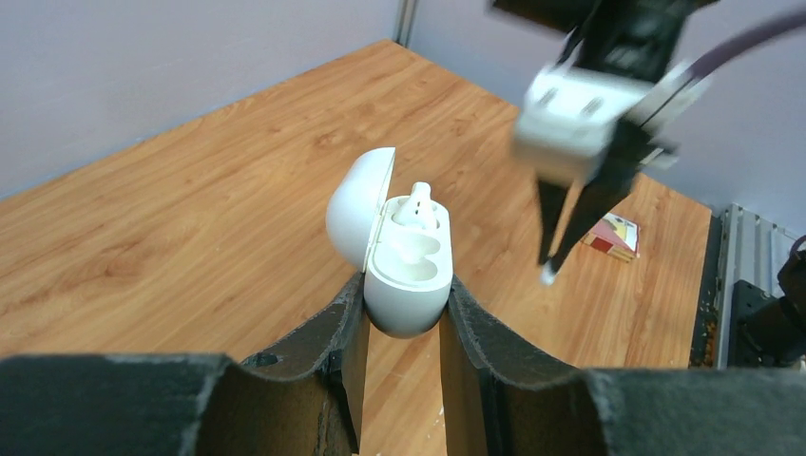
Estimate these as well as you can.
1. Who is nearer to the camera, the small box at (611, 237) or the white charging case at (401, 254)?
the white charging case
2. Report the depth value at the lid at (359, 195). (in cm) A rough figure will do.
11 cm
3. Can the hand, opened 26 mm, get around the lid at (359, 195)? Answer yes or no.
yes
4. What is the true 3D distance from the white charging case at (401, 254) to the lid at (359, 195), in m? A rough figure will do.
0.02 m
